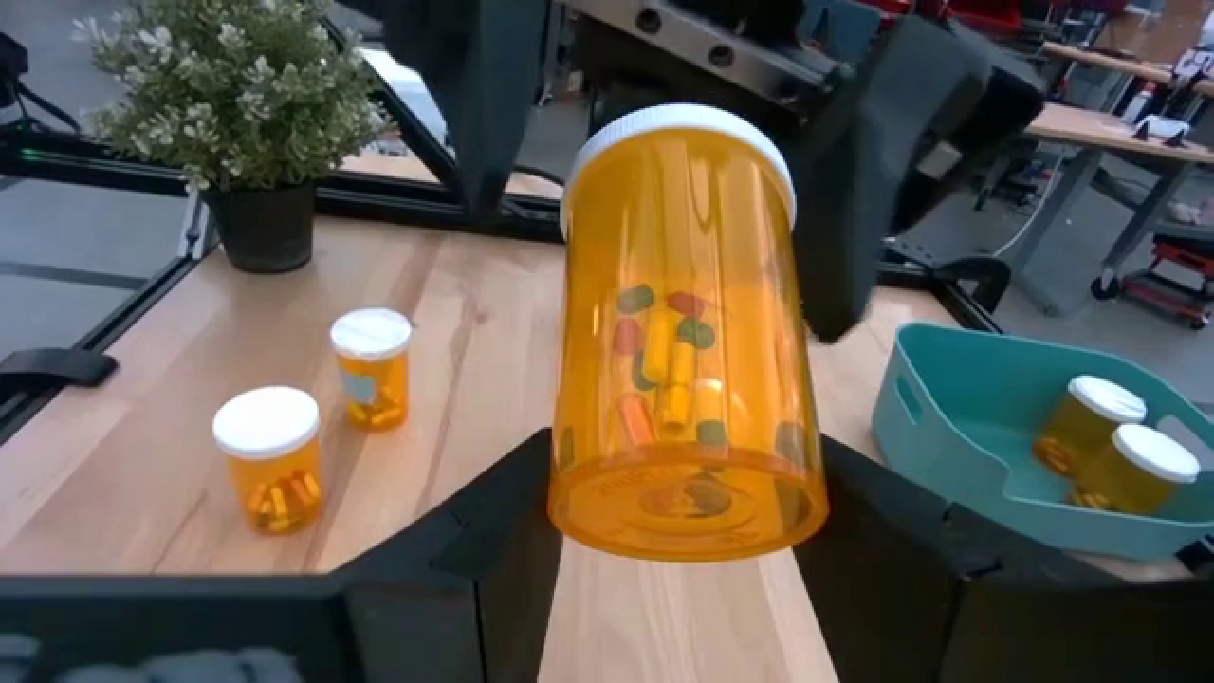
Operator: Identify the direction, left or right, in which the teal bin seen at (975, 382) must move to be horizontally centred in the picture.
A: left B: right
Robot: A
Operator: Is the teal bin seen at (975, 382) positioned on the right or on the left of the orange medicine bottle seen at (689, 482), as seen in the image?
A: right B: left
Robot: A
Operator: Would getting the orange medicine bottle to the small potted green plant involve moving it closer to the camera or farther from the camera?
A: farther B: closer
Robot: A
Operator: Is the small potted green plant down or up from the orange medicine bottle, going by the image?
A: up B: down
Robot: A
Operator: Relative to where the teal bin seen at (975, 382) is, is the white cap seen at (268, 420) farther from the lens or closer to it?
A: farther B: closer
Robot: B
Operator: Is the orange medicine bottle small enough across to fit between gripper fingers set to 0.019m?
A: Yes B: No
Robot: B
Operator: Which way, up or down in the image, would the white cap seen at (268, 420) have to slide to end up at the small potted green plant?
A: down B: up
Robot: B
